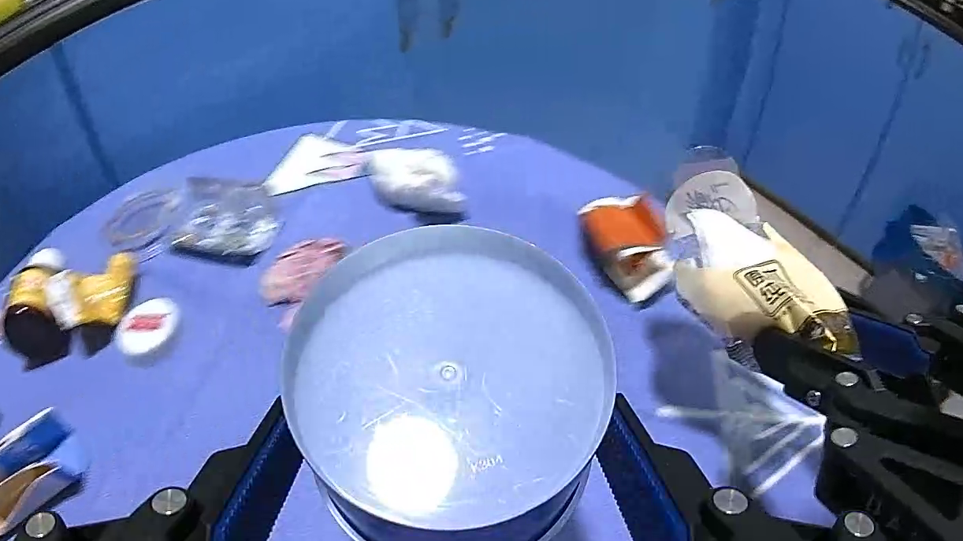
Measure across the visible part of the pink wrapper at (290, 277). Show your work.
Actual size ≈ 4.8 cm
Edges: (267, 303), (327, 238)
Size in the image = √((327 − 267)² + (303 − 238)²) = 88 px
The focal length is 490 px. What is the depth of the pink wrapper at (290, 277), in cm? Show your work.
Depth = focal length × actual size / size in the image = 490 × 4.8 / 88 = 26.7 cm
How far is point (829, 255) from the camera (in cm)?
110.1
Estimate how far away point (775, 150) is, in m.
1.163
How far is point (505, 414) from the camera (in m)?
0.093
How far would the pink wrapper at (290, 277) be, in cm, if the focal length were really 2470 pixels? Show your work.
Depth = focal length × actual size / size in the image = 2470 × 4.8 / 88 = 134.7 cm
